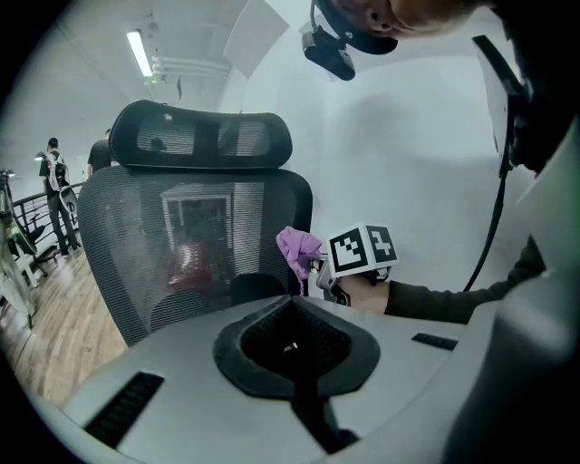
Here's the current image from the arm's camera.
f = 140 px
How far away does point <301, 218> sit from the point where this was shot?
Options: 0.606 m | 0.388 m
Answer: 0.388 m
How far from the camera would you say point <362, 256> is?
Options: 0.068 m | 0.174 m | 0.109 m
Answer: 0.174 m
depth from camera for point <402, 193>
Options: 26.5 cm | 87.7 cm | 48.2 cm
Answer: 26.5 cm
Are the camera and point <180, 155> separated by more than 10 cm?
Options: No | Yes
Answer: Yes
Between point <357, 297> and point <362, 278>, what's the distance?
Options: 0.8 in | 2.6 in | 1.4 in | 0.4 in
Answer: 1.4 in
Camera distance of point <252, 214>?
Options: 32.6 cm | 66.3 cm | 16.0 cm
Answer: 32.6 cm
